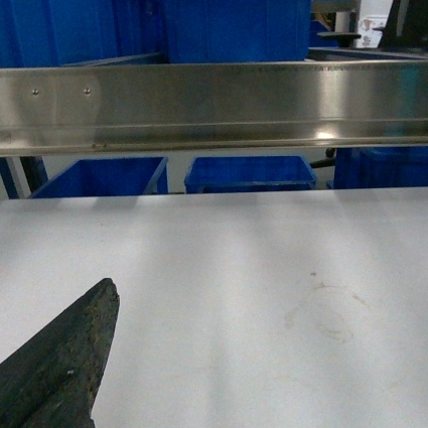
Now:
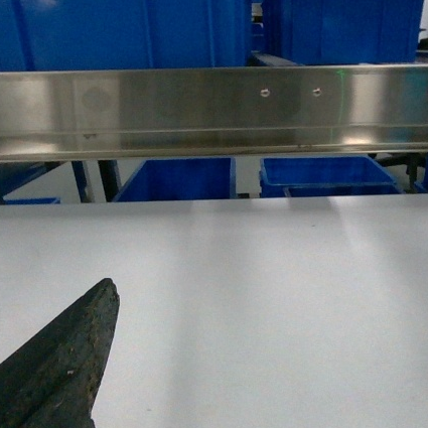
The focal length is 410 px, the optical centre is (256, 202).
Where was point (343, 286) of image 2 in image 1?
[80, 282]
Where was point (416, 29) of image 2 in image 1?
[303, 27]
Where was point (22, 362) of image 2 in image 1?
on the gripper
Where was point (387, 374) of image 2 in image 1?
hidden
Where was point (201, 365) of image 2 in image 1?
out of view
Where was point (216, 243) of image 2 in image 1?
out of view
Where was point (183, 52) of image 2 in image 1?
out of view
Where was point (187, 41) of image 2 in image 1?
out of view
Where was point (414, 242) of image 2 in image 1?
[185, 240]
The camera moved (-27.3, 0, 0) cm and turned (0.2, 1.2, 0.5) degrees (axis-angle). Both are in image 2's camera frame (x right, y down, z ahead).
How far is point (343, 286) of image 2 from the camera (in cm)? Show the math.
In image 1: (80, 282)
Lens distortion: small
With the camera's turn undone = (80, 282) rotated by (-0.2, -1.2, -0.5) degrees = (70, 286)
Disparity in x = 70 - 343 = -273 px
Pixels from centre = 70 - 256 = -186 px
Depth = (focal length * move right - pixels from centre * move ahead) / disparity = (410 * (-27.3) - (-186) * 0) / (-273) = (-11193 - 0) / (-273) = -11193 / (-273) = 41.0 cm
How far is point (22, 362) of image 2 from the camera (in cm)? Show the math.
In image 1: it moves with the camera, so can't triangulate
Depth ~ 7.0 cm
